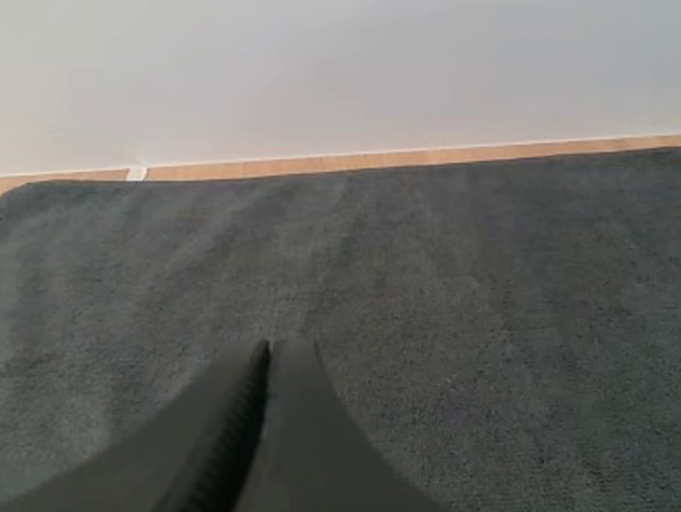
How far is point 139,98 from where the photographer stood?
468 mm

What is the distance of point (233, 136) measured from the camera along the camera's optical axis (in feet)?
1.60

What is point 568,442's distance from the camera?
27.3 cm

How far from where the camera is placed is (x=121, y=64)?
17.80 inches

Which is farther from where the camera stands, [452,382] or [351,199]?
[351,199]

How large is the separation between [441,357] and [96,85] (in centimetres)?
29.9

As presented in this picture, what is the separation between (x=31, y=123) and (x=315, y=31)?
0.681 feet

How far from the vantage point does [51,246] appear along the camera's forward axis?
1.340ft

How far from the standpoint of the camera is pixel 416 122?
1.576 ft

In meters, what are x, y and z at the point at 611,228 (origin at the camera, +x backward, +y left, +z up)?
(-0.389, -0.151, 0.015)

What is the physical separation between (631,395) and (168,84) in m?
0.34

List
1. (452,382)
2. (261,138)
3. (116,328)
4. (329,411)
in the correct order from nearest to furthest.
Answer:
(329,411) < (452,382) < (116,328) < (261,138)

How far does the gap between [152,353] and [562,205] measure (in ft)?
0.79

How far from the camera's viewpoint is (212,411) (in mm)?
95

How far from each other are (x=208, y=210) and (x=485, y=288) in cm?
17.7

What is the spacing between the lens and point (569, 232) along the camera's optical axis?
385 millimetres

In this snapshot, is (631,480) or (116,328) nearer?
(631,480)

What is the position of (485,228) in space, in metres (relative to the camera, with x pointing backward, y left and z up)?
(-0.396, -0.081, 0.016)

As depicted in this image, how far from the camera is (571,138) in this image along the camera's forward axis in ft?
1.60

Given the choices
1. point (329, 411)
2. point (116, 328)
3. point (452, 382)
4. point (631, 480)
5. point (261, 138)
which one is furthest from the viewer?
point (261, 138)

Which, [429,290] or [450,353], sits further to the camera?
[429,290]

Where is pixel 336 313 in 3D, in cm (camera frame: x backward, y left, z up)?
(-34.4, 0.2, -2.7)

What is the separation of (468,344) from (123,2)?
0.972 feet
